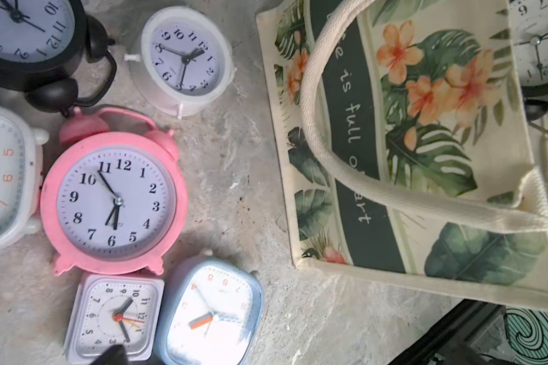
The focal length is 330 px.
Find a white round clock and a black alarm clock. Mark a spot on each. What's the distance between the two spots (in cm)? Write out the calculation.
White round clock: at (182, 67), depth: about 31.0 cm
Black alarm clock: at (4, 5), depth: about 23.5 cm
Gap in the image plane: about 10.6 cm
Depth gap = 31.0 - 23.5 = 7.5 cm
Total distance = sqrt(gap in the image plane^2 + depth gap^2) = sqrt(10.6^2 + 7.5^2) = 13.0 cm
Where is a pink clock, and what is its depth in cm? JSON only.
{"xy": [114, 192], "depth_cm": 26.8}
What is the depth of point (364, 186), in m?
0.255
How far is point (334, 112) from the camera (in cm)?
30.8
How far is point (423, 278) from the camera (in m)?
0.270
